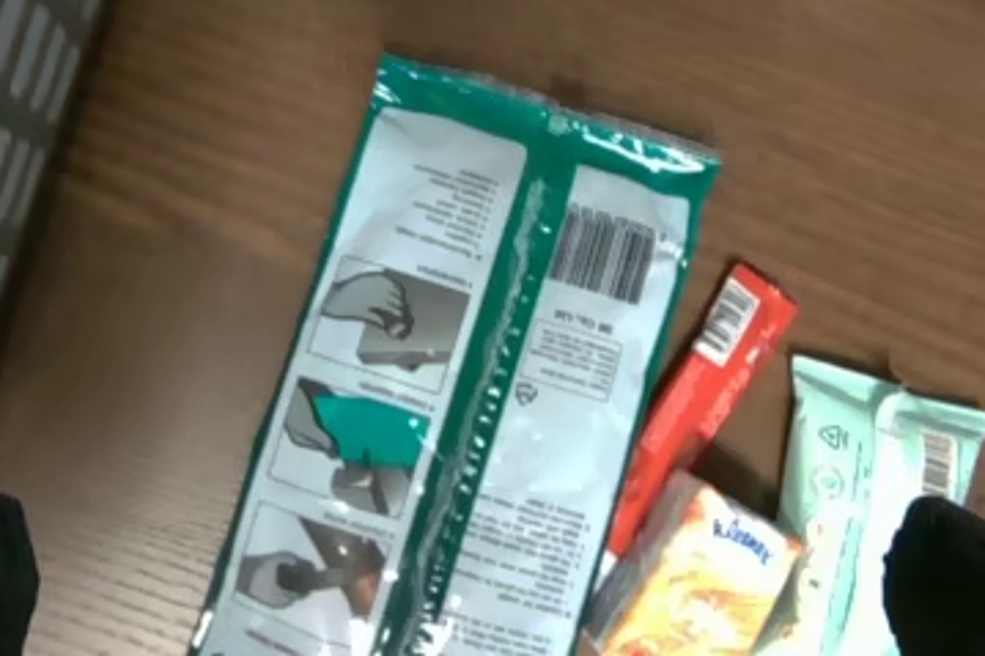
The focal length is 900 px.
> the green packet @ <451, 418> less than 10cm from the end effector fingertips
no
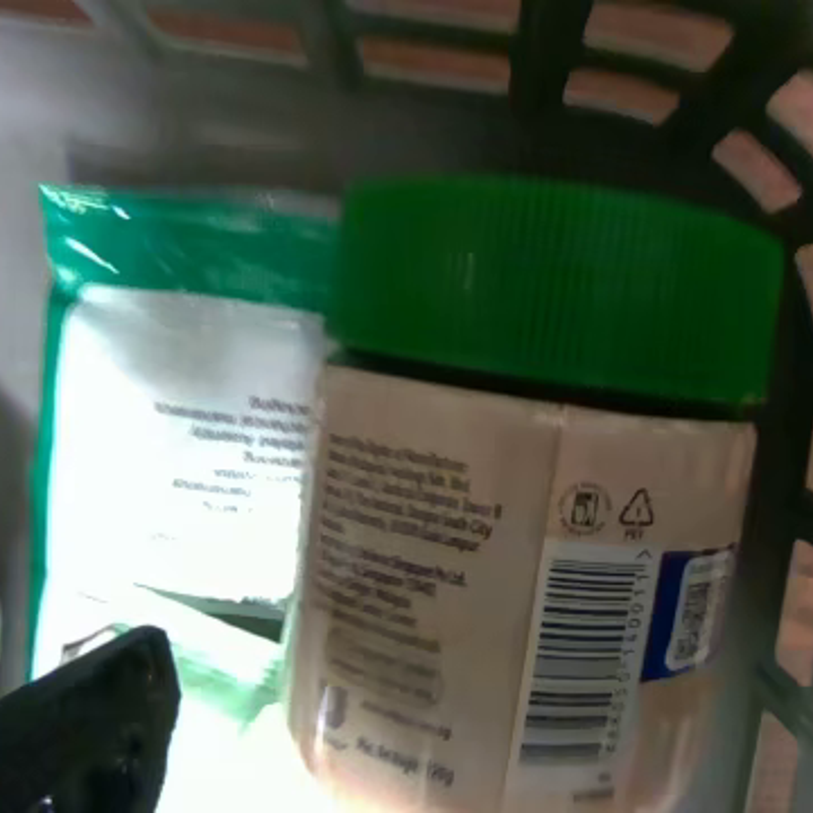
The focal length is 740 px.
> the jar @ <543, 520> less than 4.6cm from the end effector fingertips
yes
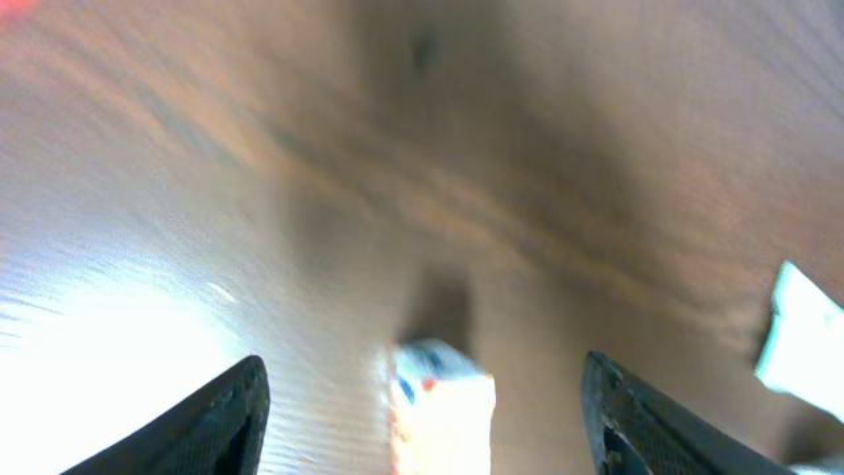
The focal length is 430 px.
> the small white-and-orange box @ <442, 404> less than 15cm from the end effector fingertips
yes
